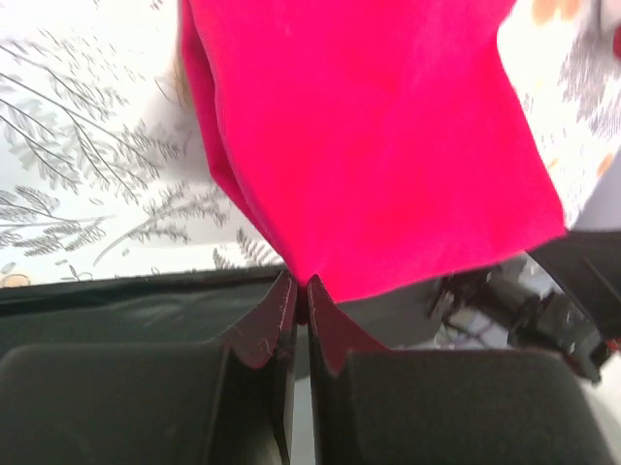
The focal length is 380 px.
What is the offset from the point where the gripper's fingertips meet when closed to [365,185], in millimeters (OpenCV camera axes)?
(38, -48, 74)

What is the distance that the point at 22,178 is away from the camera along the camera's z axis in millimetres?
162

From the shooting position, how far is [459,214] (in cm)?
24.3

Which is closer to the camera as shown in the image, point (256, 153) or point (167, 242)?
point (256, 153)

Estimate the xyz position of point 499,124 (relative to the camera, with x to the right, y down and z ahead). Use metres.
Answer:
(0.136, -0.077, 0.261)

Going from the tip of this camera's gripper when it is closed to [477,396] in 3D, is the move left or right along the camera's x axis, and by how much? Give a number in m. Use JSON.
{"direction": "right", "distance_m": 0.016}

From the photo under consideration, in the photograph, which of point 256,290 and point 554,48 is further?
point 554,48

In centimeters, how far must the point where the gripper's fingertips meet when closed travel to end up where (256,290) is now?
13.4

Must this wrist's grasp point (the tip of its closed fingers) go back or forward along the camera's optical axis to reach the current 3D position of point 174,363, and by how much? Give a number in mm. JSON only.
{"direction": "back", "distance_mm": 116}

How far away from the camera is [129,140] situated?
179mm

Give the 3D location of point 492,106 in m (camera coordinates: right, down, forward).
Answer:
(0.133, -0.091, 0.264)

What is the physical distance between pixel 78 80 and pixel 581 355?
482 millimetres

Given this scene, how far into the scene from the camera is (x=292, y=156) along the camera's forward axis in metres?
0.193

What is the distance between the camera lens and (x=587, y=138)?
476 mm

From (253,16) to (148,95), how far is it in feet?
0.202

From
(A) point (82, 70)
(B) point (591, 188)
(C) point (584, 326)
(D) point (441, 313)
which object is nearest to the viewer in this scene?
(A) point (82, 70)

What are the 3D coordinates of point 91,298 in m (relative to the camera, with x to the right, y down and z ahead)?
(-0.117, 0.035, 0.209)

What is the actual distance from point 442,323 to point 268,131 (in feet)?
1.334

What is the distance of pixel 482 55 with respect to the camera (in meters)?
0.266

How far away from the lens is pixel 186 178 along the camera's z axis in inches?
8.04

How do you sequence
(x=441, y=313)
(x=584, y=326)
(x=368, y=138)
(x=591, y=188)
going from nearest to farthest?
(x=368, y=138) < (x=584, y=326) < (x=441, y=313) < (x=591, y=188)

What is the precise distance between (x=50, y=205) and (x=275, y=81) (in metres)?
0.121

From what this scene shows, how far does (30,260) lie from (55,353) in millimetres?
182

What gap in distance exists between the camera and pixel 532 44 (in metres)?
0.319

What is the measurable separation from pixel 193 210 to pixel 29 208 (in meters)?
0.077

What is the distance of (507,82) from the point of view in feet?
0.876

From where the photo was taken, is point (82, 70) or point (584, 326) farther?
point (584, 326)
